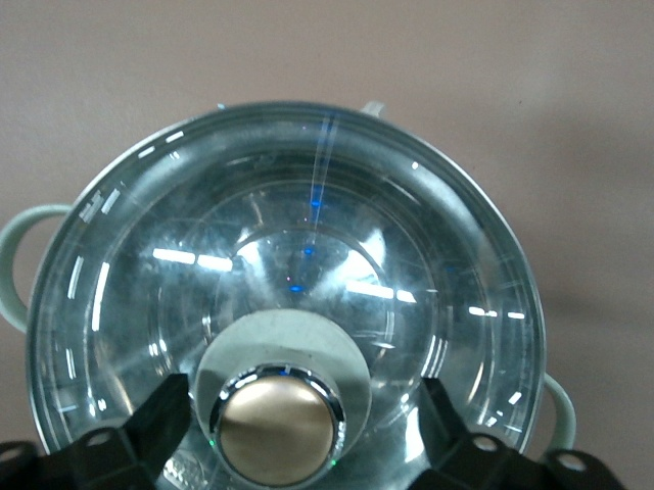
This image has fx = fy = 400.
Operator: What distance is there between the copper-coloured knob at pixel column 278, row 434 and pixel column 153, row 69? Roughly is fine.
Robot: 29 cm
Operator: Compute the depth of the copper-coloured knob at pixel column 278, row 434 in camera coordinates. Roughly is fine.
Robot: 13 cm
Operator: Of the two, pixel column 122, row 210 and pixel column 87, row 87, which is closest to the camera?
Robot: pixel column 122, row 210
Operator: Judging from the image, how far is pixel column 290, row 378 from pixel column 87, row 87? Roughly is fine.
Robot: 30 cm
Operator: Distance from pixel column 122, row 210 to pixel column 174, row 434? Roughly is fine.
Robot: 10 cm
